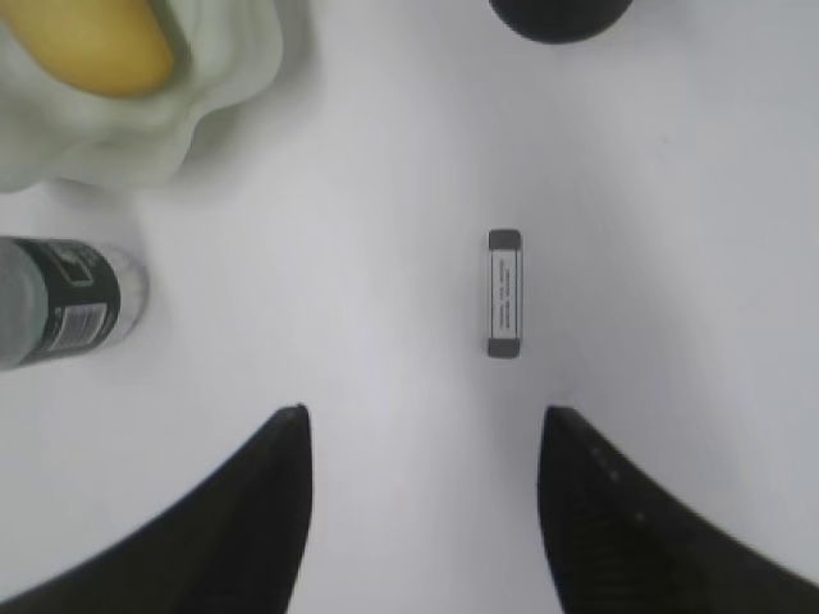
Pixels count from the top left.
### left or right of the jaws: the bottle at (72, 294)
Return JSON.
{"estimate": "left"}

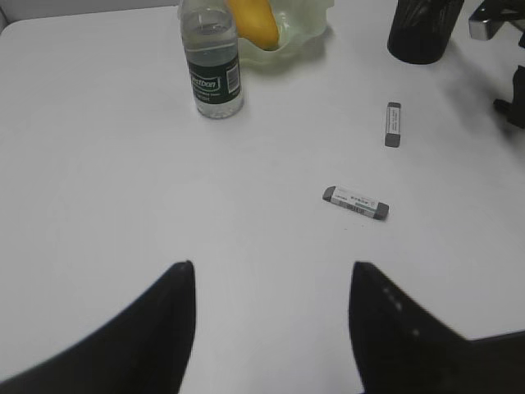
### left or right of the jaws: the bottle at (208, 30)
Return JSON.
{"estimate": "left"}

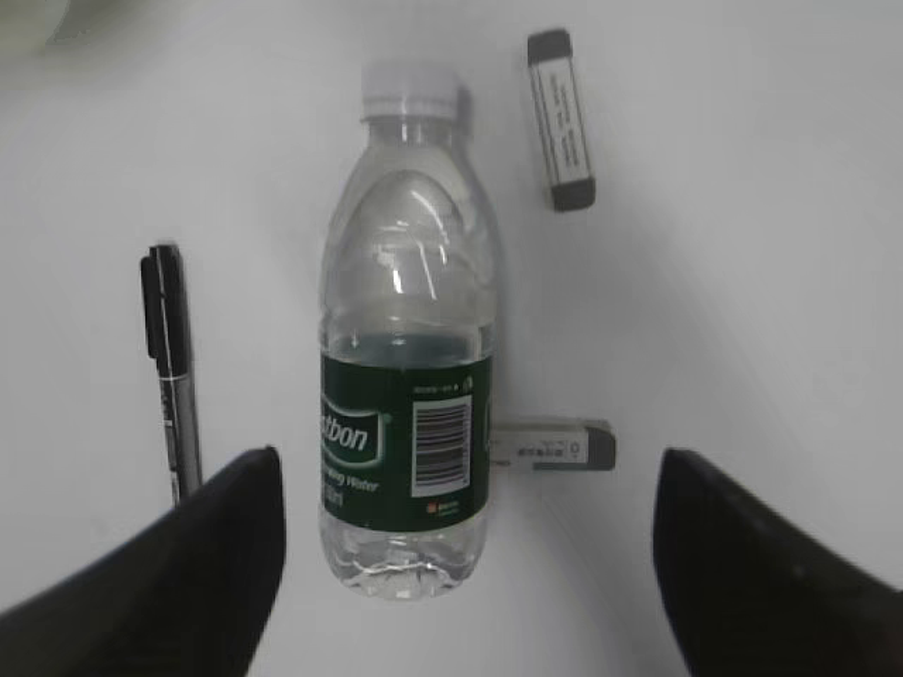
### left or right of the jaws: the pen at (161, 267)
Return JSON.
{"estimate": "left"}

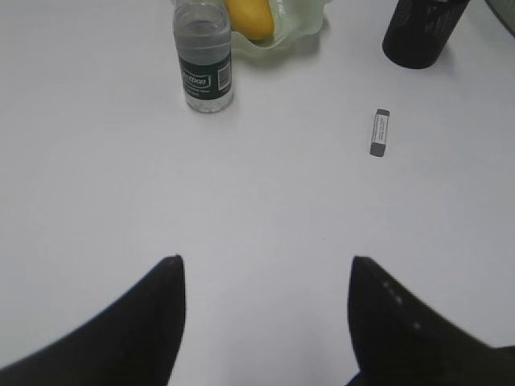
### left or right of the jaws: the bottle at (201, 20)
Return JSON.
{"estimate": "left"}

